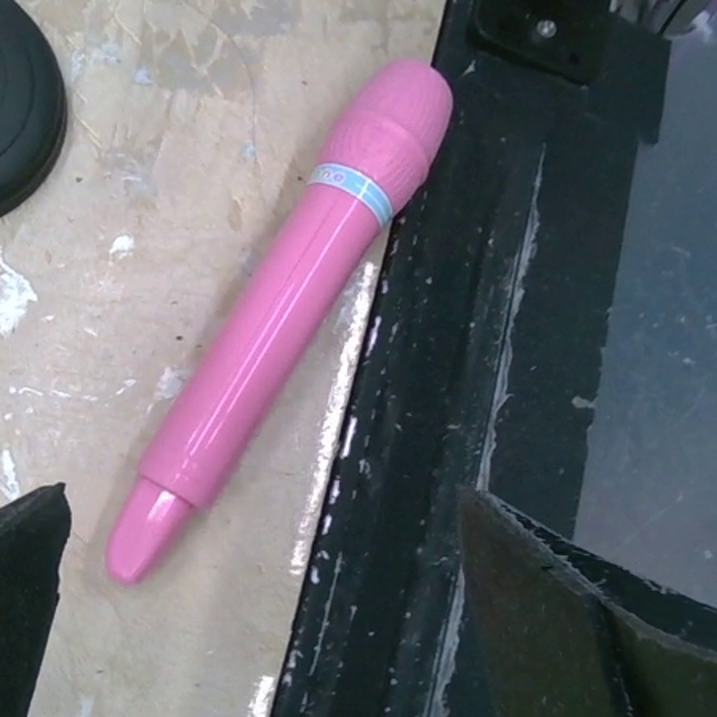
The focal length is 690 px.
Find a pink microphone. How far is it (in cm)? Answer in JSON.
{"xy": [376, 156], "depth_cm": 26.6}
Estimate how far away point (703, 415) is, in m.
0.33
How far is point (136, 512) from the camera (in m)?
0.24
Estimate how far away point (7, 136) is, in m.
0.26
